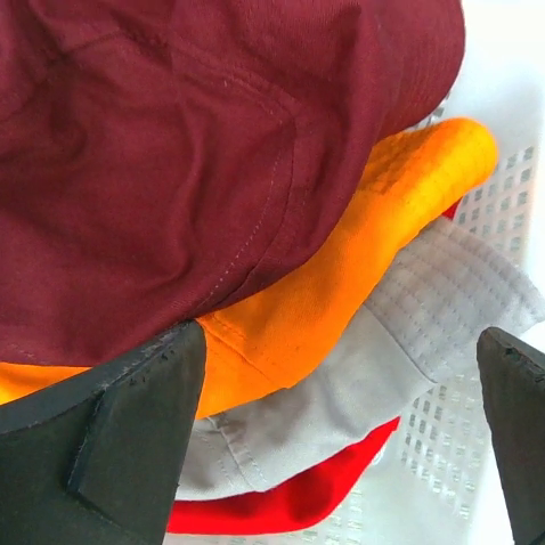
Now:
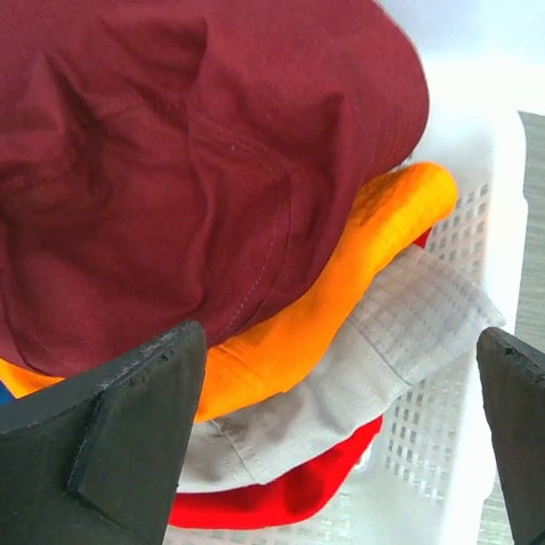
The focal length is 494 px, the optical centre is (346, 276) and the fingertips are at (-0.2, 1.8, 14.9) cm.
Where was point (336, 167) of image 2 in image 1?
[351, 102]
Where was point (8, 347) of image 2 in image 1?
out of view
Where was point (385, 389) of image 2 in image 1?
[407, 386]
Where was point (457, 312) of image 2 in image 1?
[495, 300]
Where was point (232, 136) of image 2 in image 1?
[224, 69]
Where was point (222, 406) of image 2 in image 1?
[217, 403]
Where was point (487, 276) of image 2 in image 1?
[529, 255]
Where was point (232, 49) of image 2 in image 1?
out of view
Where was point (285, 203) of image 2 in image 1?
[287, 149]
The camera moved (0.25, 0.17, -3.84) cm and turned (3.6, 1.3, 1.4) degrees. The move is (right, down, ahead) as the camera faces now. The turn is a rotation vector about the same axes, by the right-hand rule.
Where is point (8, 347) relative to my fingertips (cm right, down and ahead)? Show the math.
In image 1: out of view, so can't triangulate
Depth by eye ≈ 16.8 cm
Right of the camera = (x − centre x) × depth / focal length = (8 − 346) × 16.8 / 494 = -11.5 cm
Down from the camera = (y − centre y) × depth / focal length = (347 − 276) × 16.8 / 494 = 2.4 cm
Offset = (right, down, depth) − fingertips = (-11.5, 2.4, 16.8) − (-0.2, 1.8, 14.9) = (-11.3, 0.6, 1.9) cm
Would the fingertips close on that exact spot? no
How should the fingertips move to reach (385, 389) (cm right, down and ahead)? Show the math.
In image 1: (407, 386)
Lens distortion: small
With the camera's turn undone = (407, 386) rotated by (-3.6, -1.3, -1.4) degrees = (400, 417)
Disparity in y = 417 − 389 = 28 px
Pixels from centre = 417 − 276 = 141 px
Depth = (focal length × move down − pixels from centre × move ahead) / disparity = (494 × 0.17 − 141 × (-3.84)) / 28 = (83.98 − (-541.44)) / 28 = 625.42 / 28 = 22.3 cm
Right of the camera = (x − centre x) × depth / focal length = (385 − 346) × 22.3 / 494 = 1.8 cm
Down from the camera = (y − centre y) × depth / focal length = (389 − 276) × 22.3 / 494 = 5.1 cm
Offset = (right, down, depth) − fingertips = (1.8, 5.1, 22.3) − (-0.2, 1.8, 14.9) = (2.0, 3.3, 7.4) cm
Would the fingertips close on that exact spot? no
